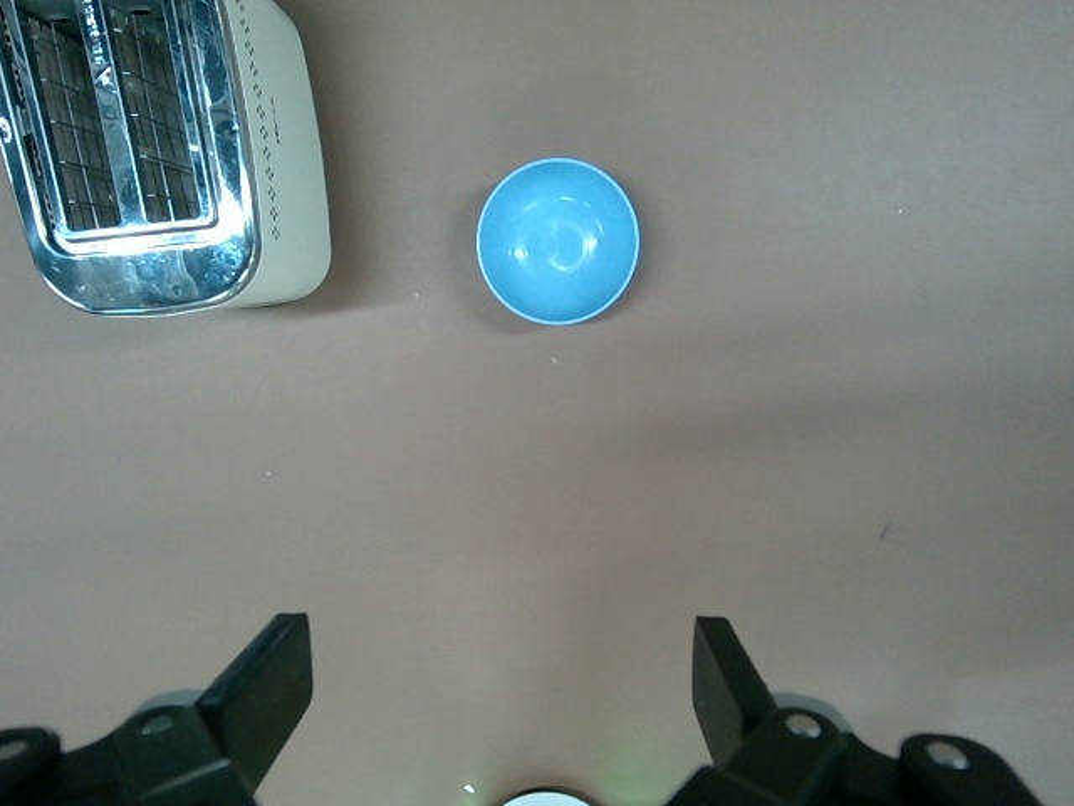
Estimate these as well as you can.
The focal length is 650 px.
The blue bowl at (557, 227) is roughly 13.7 centimetres across.
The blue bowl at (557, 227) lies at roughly 56.5 centimetres from the camera.
